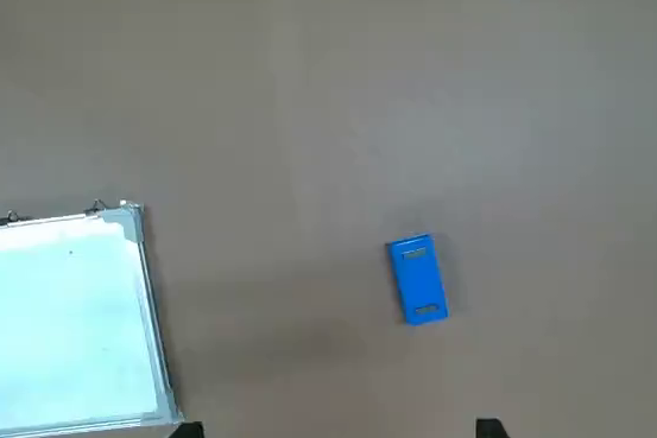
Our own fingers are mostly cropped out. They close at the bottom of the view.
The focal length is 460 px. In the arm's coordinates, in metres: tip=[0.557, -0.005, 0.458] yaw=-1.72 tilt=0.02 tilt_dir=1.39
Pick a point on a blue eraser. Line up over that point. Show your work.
Blue eraser: pixel (411, 254)
Going straight down, the gripper lands at: (372, 264)
Error right in the picture ≈ 0.048 m
Error up in the picture ≈ 0.015 m
Picture right, in the arm's axes = (cos(yaw), sin(yaw)) = (cos(-1.72), sin(-1.72)) = (-0.149, -0.989)
Picture up, in the arm's axes = (-sin(yaw), cos(yaw)) = (0.989, -0.149)
Move = error right × picture right + error up × picture up = 0.048 × (-0.149, -0.989) + 0.015 × (0.989, -0.149) = (0.008, -0.050) m
Target = tip + move = (0.557, -0.005) + (0.008, -0.050) = (0.565, -0.055) m
Distance to move = √(0.008² + (-0.050)²) = 0.051 m
Already lined up (within 0.02 m)? 0.051 ≥ 0.02, so no
